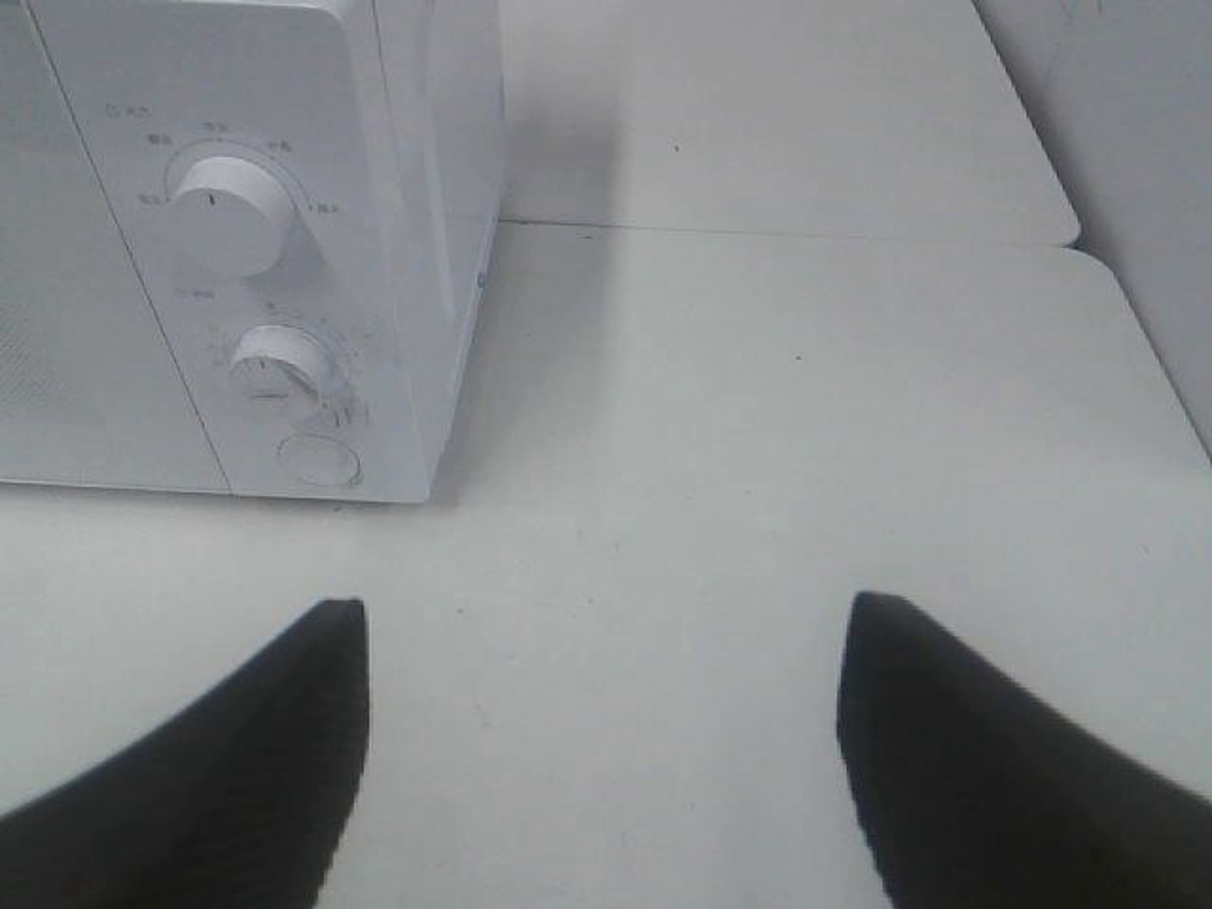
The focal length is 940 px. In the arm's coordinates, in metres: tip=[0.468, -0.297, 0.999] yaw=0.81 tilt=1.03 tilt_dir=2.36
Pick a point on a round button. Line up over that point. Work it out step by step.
Round button: pixel (233, 213)
Going straight down, the gripper lands: below the image
Error right in the image ≈ -0.113 m
Error up in the image ≈ 0.193 m
Image right, in the arm's axes = (cos(yaw), sin(yaw)) = (cos(0.81), sin(0.81)) = (0.689, 0.724)
Image up, in the arm's axes = (-sin(yaw), cos(yaw)) = (-0.724, 0.689)
Move = error right × image right + error up × image up = -0.113 × (0.689, 0.724) + 0.193 × (-0.724, 0.689) = (-0.218, 0.051) m
Target = tip + move = (0.468, -0.297) + (-0.218, 0.051) = (0.250, -0.246) m
Length of the move = √((-0.218)² + 0.051²) = 0.224 m
Lined up before moving (within 0.02 m)? 0.224 ≥ 0.02, so no
